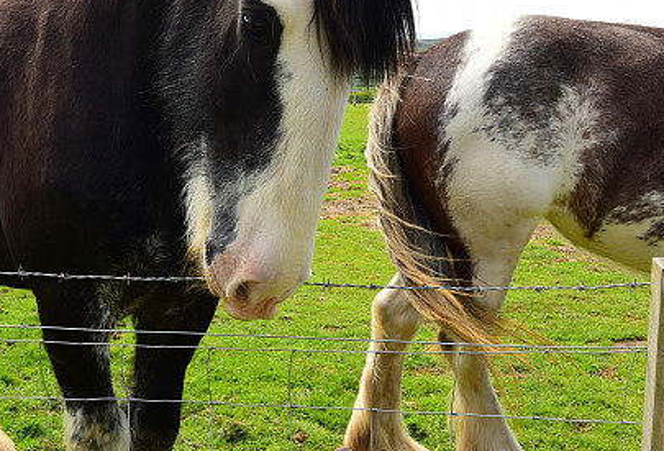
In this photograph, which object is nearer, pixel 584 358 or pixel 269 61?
pixel 269 61

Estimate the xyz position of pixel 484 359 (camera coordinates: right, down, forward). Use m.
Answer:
(0.71, 0.63, 4.41)

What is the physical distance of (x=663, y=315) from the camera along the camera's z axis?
7.77 feet

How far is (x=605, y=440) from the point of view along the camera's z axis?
18.0ft

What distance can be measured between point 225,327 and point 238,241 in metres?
4.81

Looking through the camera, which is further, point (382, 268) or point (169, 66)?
point (382, 268)

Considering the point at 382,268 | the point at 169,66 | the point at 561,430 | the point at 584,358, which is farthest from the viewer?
the point at 382,268

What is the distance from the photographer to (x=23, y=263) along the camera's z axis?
11.0 ft

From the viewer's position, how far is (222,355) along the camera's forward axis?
22.5ft

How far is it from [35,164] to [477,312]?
193 cm

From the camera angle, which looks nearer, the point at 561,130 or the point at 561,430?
the point at 561,130

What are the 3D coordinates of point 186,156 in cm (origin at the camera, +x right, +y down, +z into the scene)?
(-46, -21, 303)

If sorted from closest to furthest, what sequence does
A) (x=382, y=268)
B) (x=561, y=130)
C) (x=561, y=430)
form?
(x=561, y=130) → (x=561, y=430) → (x=382, y=268)

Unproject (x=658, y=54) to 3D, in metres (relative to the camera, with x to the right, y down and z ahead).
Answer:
(1.48, -0.77, 4.33)

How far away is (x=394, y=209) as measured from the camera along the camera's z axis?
4472 mm

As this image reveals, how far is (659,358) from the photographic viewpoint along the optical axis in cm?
238

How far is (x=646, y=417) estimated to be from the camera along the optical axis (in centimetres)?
246

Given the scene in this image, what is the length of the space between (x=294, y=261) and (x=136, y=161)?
70cm

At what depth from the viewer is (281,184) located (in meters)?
2.72

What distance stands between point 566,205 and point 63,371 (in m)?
2.34

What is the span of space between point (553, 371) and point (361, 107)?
58.3 ft

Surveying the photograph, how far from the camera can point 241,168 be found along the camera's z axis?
2795 millimetres

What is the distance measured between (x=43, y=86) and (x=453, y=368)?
2.35 m
